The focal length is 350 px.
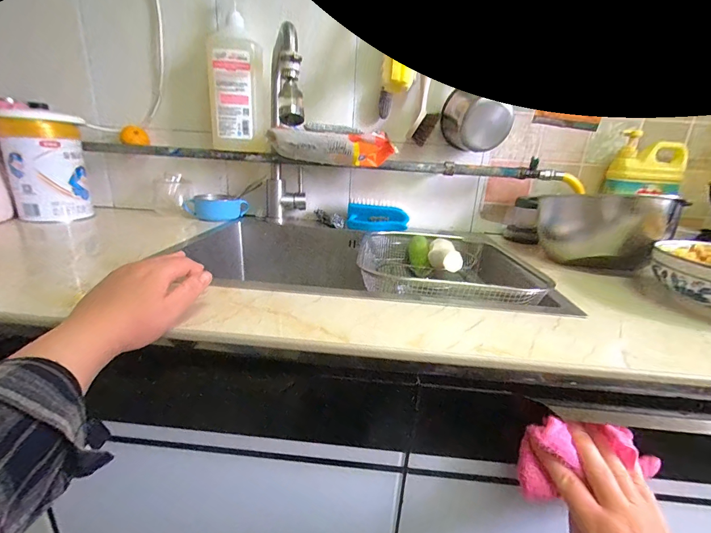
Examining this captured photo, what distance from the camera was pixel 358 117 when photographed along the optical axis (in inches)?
32.23

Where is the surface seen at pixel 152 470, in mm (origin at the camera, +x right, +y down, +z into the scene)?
(-343, 345, 584)

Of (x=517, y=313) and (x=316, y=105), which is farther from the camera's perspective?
(x=316, y=105)

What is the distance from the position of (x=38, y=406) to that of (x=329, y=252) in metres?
0.627

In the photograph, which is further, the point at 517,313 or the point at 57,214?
the point at 57,214

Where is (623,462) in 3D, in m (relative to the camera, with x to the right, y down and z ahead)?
(0.252, 0.184, 0.324)

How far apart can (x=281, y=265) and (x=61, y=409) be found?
59.4 cm

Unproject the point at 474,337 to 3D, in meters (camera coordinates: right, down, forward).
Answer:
(0.120, 0.071, 0.348)

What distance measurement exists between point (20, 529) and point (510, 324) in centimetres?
43.0

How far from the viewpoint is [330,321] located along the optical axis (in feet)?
1.195

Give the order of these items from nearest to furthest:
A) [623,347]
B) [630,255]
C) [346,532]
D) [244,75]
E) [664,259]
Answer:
[623,347], [664,259], [630,255], [346,532], [244,75]

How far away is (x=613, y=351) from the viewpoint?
336 millimetres

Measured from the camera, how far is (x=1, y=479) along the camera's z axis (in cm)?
19.9

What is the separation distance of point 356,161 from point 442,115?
0.214 m

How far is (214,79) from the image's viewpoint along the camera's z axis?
2.469ft

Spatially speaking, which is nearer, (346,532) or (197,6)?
(346,532)

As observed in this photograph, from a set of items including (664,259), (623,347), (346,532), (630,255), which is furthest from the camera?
(346,532)

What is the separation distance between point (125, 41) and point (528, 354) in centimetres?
135.1

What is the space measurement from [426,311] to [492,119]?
504 mm

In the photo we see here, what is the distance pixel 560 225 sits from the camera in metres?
0.617

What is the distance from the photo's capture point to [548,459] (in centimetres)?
32.9

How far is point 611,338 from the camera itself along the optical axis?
0.362 m

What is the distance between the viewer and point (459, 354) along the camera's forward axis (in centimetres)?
32.6
